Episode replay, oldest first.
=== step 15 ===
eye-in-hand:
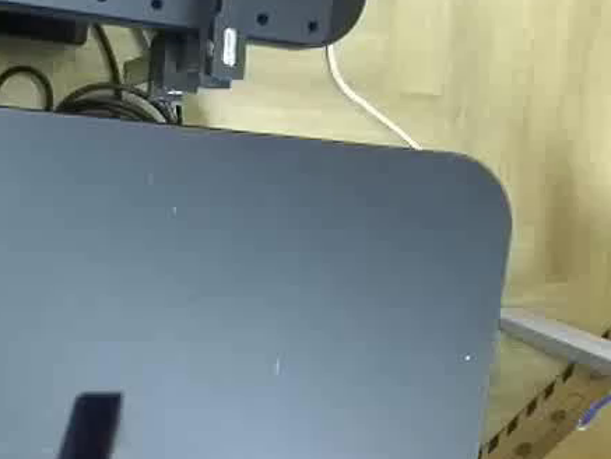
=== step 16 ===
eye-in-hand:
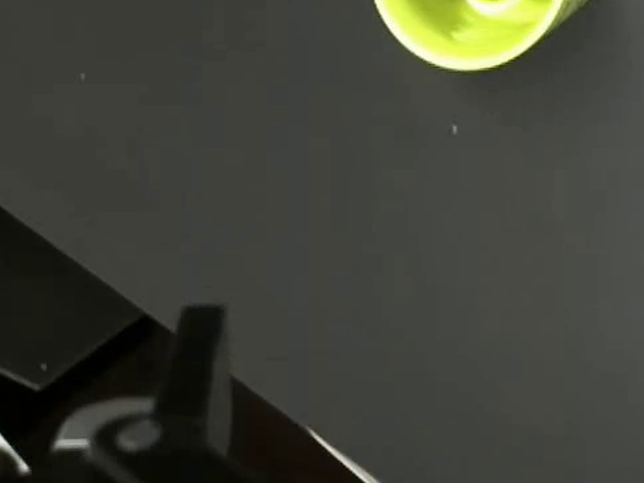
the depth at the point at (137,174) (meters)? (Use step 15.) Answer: Close to 0.66 m.
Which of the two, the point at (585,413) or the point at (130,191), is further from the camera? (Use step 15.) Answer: It would be the point at (585,413).
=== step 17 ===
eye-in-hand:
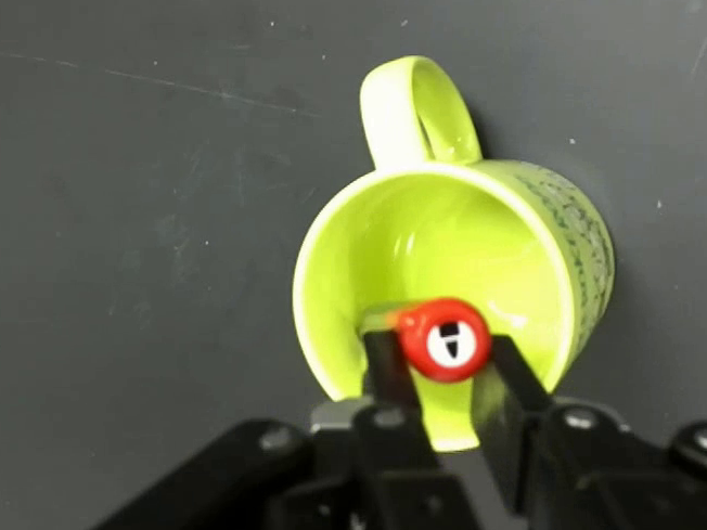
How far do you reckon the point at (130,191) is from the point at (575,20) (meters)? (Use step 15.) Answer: 1.27 m
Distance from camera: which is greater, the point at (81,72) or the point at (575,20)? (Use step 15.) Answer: The point at (575,20), it's more distant.
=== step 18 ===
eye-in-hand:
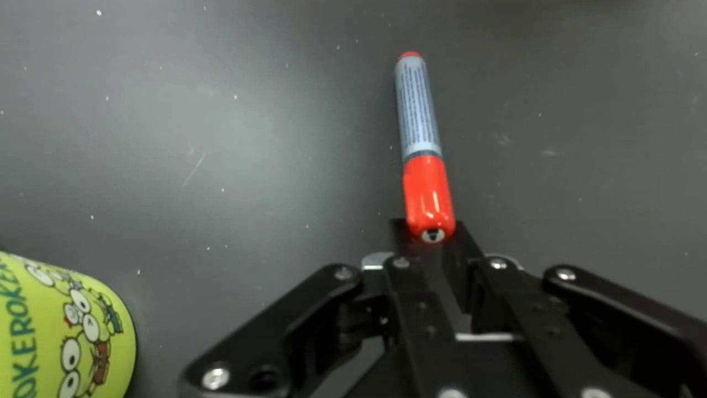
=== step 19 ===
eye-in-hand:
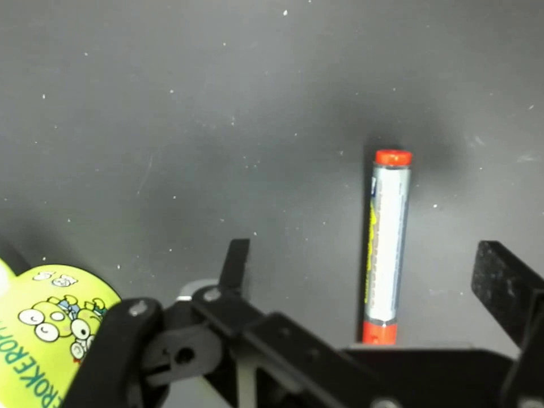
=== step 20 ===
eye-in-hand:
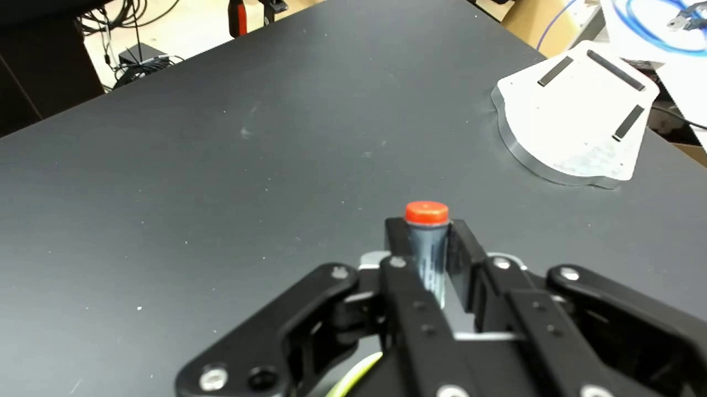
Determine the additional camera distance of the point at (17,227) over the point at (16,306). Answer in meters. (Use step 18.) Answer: The point at (17,227) sits 0.08 m further back.
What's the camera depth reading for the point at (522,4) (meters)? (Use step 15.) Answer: The camera is 1.73 m from the point at (522,4).
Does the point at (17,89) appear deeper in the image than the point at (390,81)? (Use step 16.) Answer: yes
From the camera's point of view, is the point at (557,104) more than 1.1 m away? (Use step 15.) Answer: yes
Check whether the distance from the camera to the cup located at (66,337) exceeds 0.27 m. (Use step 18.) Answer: no
